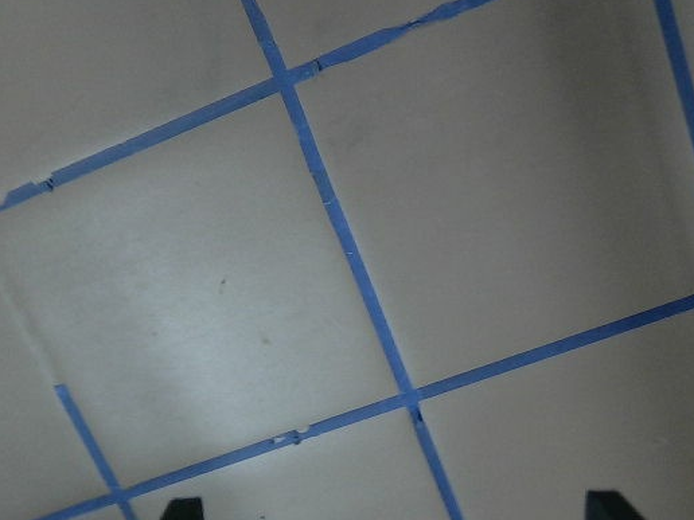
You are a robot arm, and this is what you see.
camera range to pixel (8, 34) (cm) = 41.6
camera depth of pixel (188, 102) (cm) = 41.9
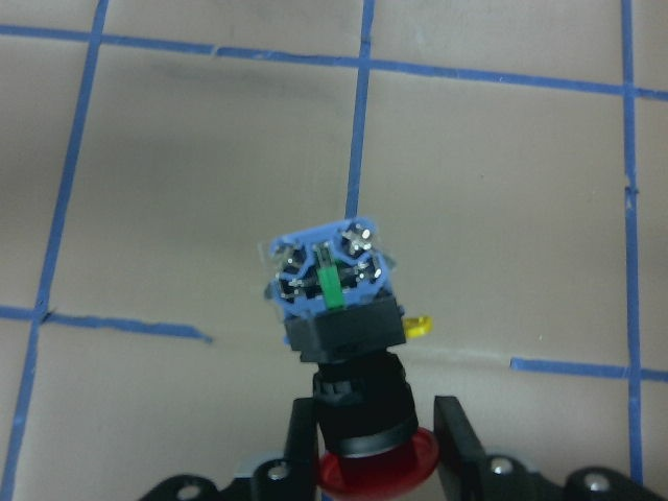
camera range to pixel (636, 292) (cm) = 40.2
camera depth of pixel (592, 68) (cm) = 44.3
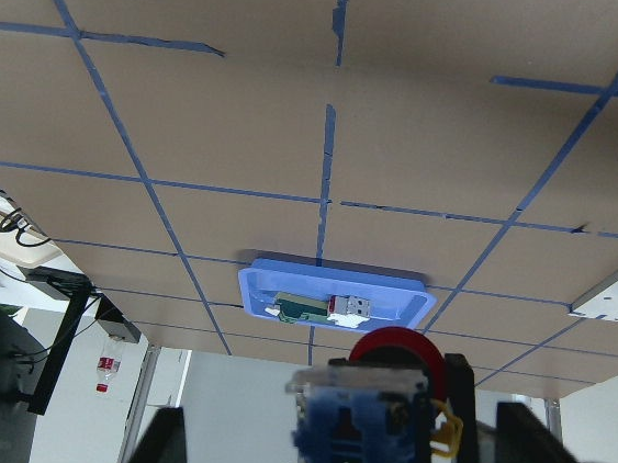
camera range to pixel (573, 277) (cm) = 77.3
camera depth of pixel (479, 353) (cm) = 119.9
